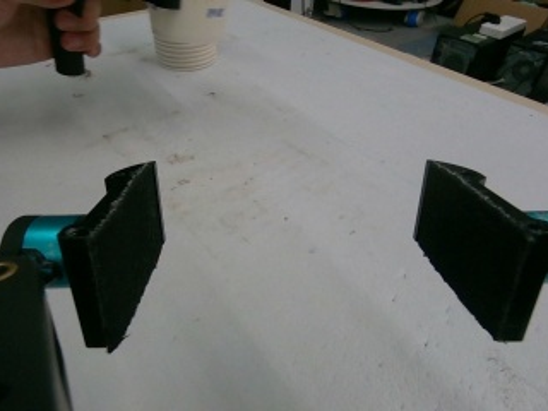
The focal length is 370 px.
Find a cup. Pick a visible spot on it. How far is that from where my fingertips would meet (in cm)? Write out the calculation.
Where the fingertips would meet: pixel (289, 226), depth ≈ 11.2 cm
Cup: pixel (185, 21), depth ≈ 39.4 cm
Forward = object depth - fingertip depth = 39.4 - 11.2 = 28.2 cm
Right of the fingertips ≈ -8.8 cm
Down from the fingertips ≈ -20.1 cm
Straight-line distance = √(forward² + right² + down²) = √(28.2² + (-8.8)² + (-20.1)²) = 35.7 cm
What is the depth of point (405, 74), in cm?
43.1
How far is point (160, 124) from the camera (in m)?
0.338
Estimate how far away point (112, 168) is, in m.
0.288
